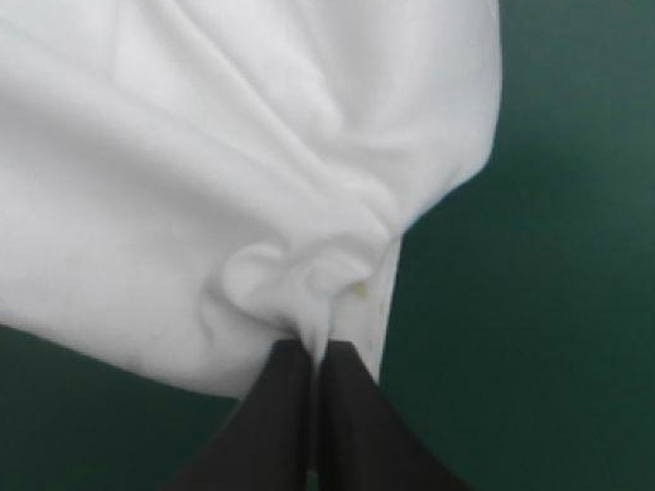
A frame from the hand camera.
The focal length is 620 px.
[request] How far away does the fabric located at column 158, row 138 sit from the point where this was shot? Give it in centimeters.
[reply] 13.7 centimeters
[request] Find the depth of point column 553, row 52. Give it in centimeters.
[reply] 14.7 centimeters
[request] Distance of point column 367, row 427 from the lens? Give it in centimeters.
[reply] 8.8 centimeters
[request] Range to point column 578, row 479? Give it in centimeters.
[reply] 19.0 centimeters
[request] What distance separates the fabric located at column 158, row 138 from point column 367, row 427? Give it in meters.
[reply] 0.082 meters
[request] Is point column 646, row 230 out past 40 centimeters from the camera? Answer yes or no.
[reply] no
